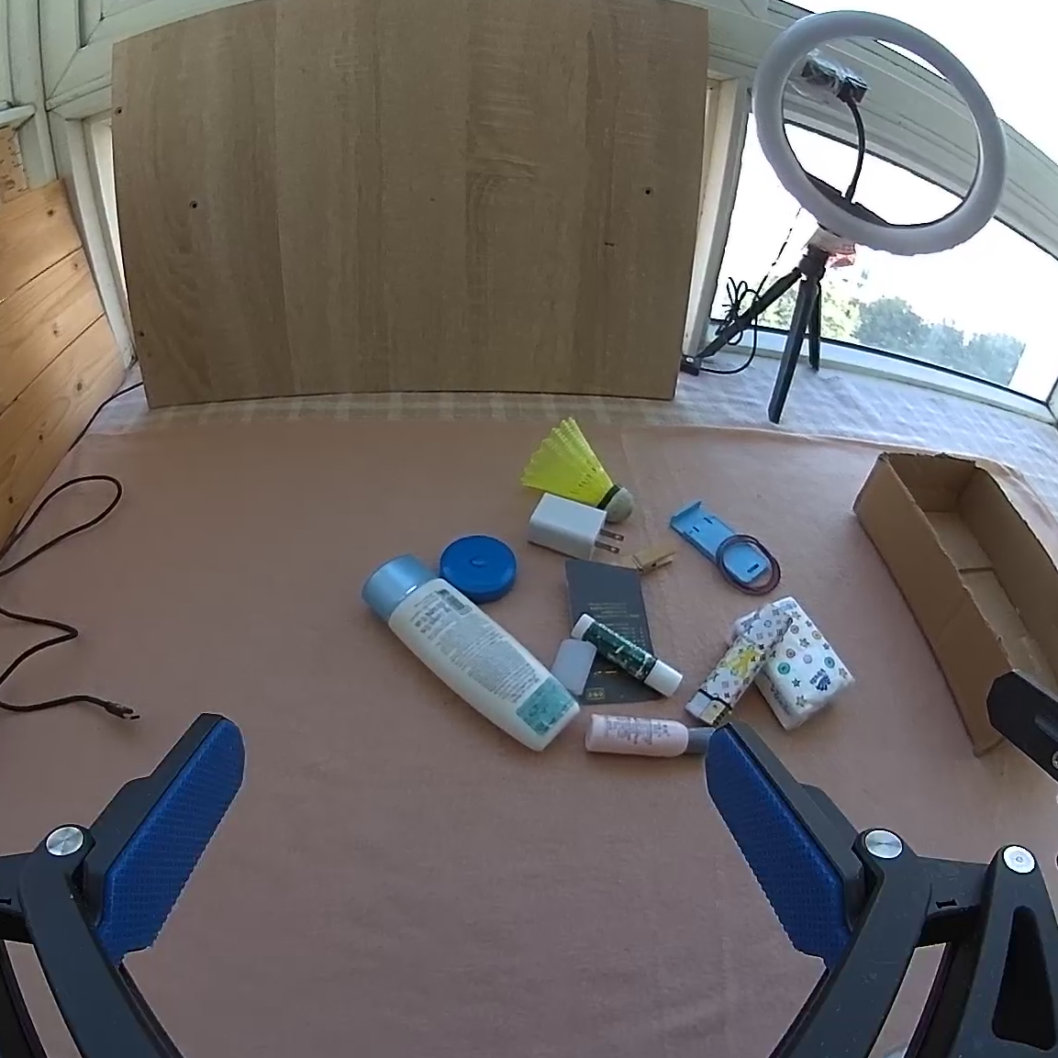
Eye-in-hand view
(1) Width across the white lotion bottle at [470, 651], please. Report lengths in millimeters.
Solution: 43 millimetres
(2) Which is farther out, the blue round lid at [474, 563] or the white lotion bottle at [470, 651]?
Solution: My answer is the blue round lid.
